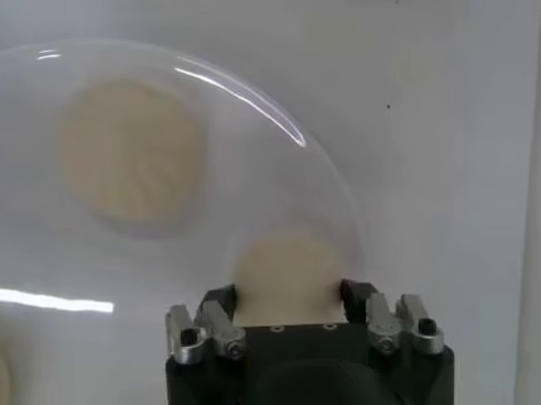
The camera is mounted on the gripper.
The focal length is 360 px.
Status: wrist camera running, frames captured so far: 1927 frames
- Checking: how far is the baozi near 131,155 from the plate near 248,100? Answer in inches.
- Estimated: 3.4 inches.
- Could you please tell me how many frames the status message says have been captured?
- 1927 frames
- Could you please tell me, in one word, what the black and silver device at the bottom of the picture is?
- Gripper
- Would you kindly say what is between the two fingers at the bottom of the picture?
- A pale, cream-coloured bun is between the two fingers.
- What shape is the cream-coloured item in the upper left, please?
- Roughly round
